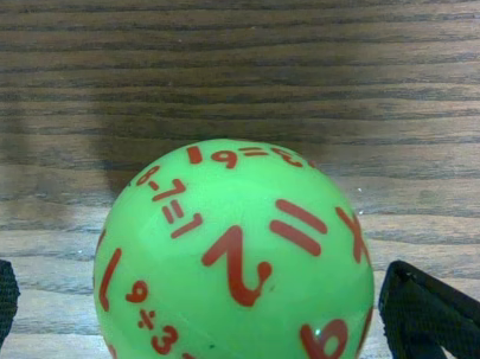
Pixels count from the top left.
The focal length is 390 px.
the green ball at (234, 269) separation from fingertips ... 1.1 inches
